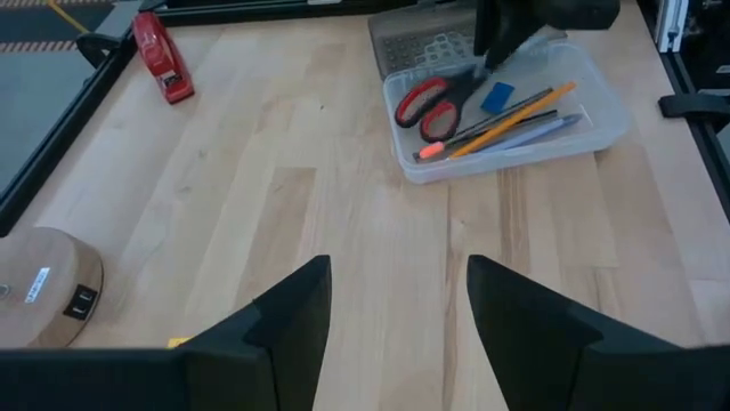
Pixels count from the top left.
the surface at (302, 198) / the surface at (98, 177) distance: 0.266 meters
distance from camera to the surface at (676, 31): 0.414 meters
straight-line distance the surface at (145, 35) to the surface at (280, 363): 0.572 meters
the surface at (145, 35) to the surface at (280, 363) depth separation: 0.426 meters
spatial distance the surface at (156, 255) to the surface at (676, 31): 0.617 meters
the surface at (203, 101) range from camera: 0.487 meters
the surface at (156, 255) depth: 0.372 meters
